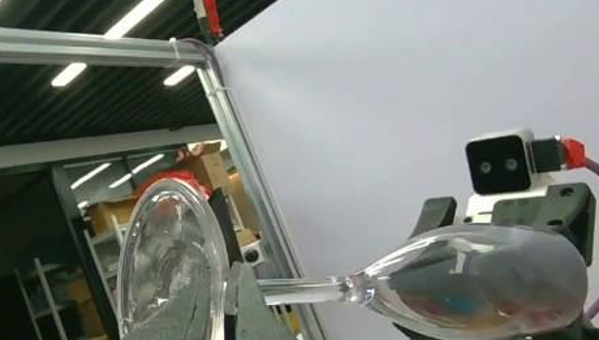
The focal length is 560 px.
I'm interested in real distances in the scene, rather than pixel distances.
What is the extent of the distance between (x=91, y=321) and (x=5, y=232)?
1.034 meters

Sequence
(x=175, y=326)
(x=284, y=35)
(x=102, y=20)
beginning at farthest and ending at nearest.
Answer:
(x=102, y=20), (x=284, y=35), (x=175, y=326)

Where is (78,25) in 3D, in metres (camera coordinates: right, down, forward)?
(-1.217, -0.795, 3.016)

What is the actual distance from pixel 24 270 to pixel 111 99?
5.319 feet

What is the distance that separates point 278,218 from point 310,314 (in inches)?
6.55

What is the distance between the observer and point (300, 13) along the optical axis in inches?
34.12

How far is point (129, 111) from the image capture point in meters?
4.723

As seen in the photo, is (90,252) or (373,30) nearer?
(373,30)

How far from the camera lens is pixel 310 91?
87.5cm

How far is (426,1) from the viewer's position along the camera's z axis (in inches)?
30.25

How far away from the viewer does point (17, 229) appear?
4.493 meters

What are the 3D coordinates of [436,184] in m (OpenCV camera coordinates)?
(0.187, 0.021, 0.793)

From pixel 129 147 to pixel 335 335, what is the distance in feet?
14.638

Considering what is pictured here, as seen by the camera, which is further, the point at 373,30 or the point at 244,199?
the point at 244,199

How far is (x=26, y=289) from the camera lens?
14.838 feet

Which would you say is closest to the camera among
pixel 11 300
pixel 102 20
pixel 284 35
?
pixel 284 35

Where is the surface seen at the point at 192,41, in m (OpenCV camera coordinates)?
(-0.179, -0.212, 0.924)

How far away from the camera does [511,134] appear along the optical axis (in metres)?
0.404

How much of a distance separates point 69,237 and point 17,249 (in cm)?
43.1

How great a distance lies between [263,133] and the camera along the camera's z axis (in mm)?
930

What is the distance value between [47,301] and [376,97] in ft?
14.709

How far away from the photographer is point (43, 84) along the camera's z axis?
3.693 m

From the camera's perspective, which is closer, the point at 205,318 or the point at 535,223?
the point at 205,318
